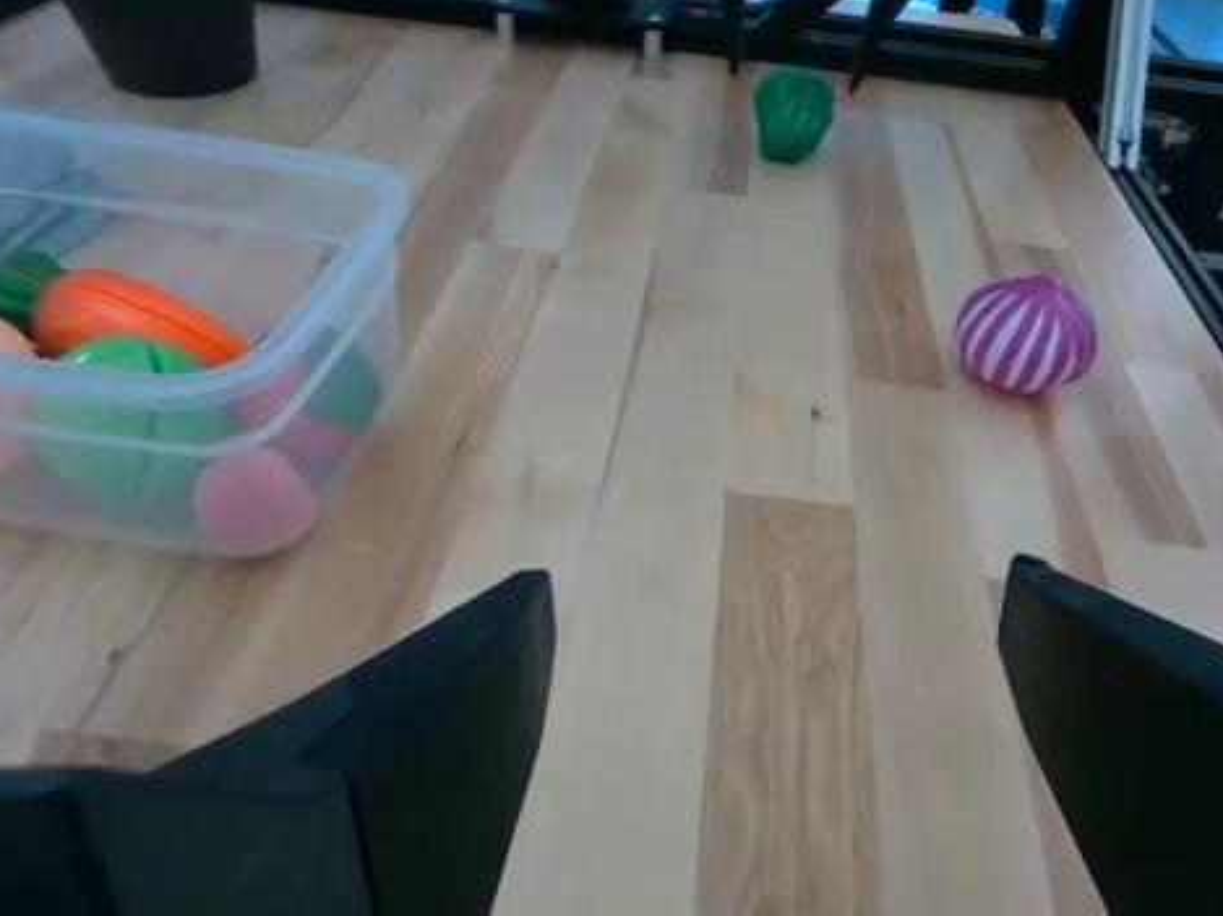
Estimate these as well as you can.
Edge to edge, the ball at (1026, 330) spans five centimetres.
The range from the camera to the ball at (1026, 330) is thirty-four centimetres.
